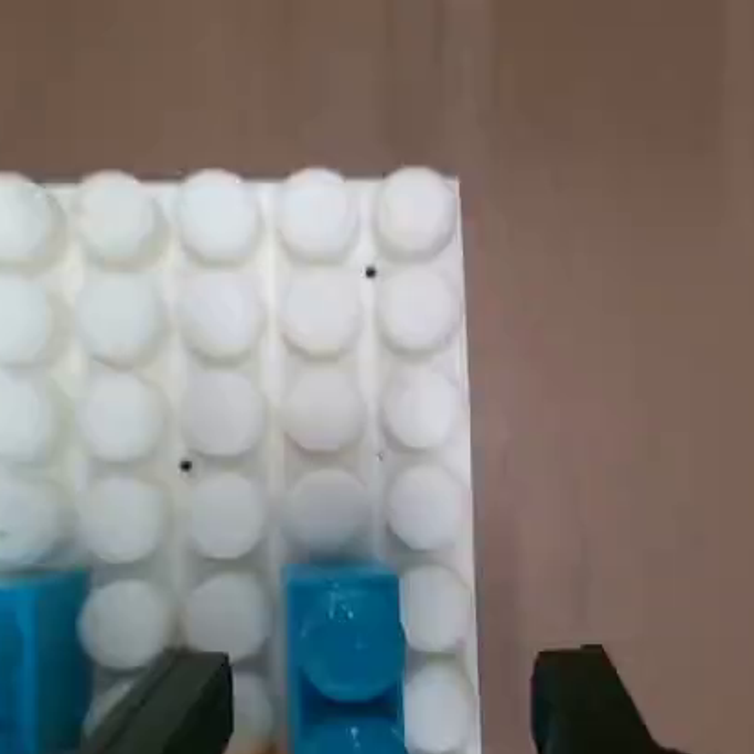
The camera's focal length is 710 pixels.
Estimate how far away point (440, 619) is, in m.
0.220
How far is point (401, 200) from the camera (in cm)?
22.2
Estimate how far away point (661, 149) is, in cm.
26.8
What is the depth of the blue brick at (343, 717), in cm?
18.5
